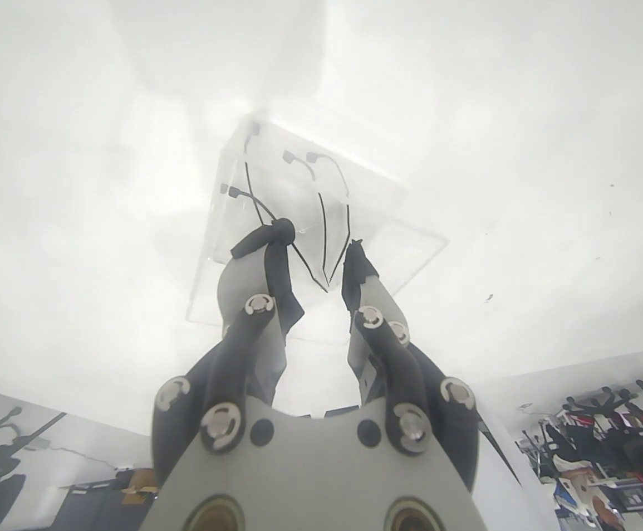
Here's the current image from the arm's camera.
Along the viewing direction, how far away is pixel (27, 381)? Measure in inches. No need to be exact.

9 inches

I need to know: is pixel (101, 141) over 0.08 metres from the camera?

Yes

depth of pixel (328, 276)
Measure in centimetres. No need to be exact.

18 centimetres

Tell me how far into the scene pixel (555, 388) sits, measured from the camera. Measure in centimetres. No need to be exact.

275 centimetres

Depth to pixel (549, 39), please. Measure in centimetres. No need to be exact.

10 centimetres

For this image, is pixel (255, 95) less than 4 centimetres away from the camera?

No

